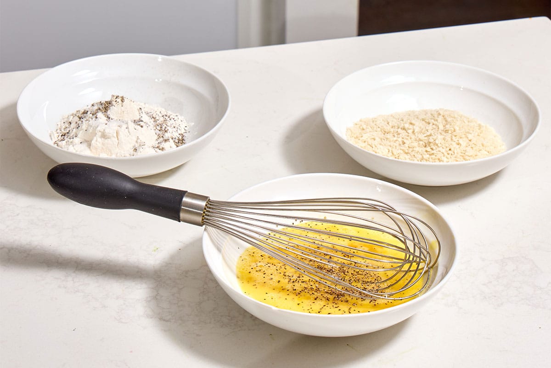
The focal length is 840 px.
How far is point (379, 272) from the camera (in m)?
0.60
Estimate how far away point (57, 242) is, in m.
0.68
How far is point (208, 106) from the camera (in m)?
0.82
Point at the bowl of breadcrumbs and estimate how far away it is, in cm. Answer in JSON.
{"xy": [430, 122], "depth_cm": 78.1}
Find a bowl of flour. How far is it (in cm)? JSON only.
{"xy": [124, 111], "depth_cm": 76.2}
